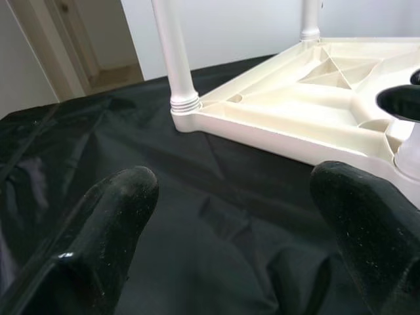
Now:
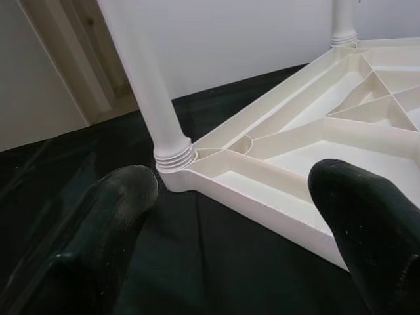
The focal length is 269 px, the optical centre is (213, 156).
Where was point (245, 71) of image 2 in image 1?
[231, 56]
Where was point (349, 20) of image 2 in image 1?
[314, 20]
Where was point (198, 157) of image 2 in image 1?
[203, 106]
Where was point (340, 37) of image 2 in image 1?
[308, 34]
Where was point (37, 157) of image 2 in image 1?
[56, 114]
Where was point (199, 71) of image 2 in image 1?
[194, 54]
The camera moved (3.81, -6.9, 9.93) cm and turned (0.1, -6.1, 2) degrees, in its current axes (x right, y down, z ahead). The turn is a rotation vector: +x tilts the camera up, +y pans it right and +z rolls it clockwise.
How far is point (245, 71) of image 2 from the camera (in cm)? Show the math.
In image 1: (231, 56)
Lens distortion: small
With the camera's turn undone = (231, 56) rotated by (-0.1, 6.1, -2) degrees = (256, 54)
Disparity in y = 54 - 71 = -17 px
Pixels from centre = 54 - 156 = -102 px
Depth = (focal length * move down - pixels from centre * move ahead) / disparity = (269 * (-6.9) - (-102) * 9.93) / (-17) = (-1856.1 - (-1012.86)) / (-17) = -843.24 / (-17) = 49.6 cm
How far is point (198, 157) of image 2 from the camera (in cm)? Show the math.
In image 1: (203, 106)
Lens distortion: small
With the camera's turn undone = (203, 106) rotated by (-0.1, 6.1, -2) degrees = (230, 106)
Disparity in y = 106 - 157 = -51 px
Pixels from centre = 106 - 156 = -50 px
Depth = (focal length * move down - pixels from centre * move ahead) / disparity = (269 * (-6.9) - (-50) * 9.93) / (-51) = (-1856.1 - (-496.5)) / (-51) = -1359.6 / (-51) = 26.7 cm
